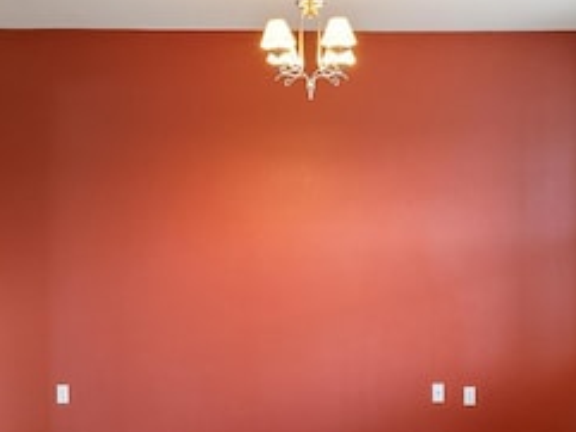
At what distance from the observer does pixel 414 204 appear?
17.2ft

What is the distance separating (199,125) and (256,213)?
69cm

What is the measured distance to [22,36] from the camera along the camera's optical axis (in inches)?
212

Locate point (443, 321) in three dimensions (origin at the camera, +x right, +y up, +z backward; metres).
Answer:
(1.02, -0.70, -5.18)

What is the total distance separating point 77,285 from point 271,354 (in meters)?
1.35

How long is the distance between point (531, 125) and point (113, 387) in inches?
127

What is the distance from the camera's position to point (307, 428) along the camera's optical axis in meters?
5.16

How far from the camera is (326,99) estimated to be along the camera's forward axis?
17.4 ft

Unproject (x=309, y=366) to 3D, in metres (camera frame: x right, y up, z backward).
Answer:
(0.14, -1.00, -5.19)

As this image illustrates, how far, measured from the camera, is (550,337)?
5.16 m

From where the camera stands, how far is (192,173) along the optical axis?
17.3ft

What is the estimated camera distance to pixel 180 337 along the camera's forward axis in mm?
5210

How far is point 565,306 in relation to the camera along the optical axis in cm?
518

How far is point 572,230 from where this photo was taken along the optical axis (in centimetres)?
523

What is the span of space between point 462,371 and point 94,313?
244cm

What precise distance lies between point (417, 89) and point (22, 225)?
2.73 metres

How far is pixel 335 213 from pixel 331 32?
170 centimetres

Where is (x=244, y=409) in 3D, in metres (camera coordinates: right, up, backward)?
(-0.28, -1.28, -5.17)
